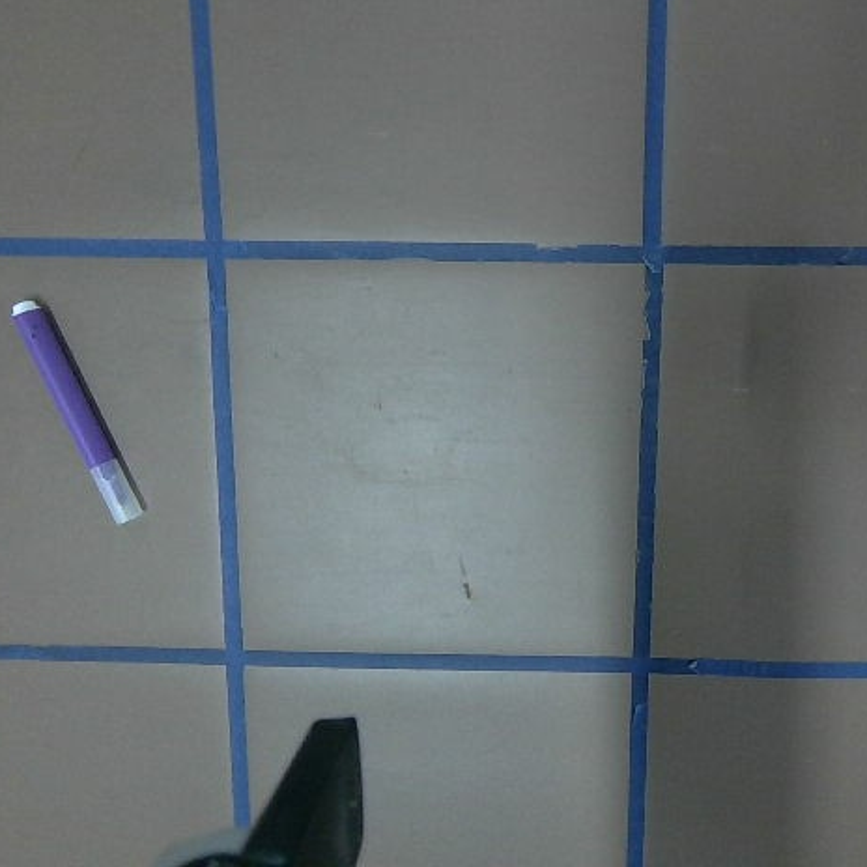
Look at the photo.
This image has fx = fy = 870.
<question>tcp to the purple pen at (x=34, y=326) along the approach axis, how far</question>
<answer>32.2 cm</answer>
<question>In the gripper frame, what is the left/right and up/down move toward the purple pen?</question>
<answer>29.9 cm left and 7.4 cm up</answer>
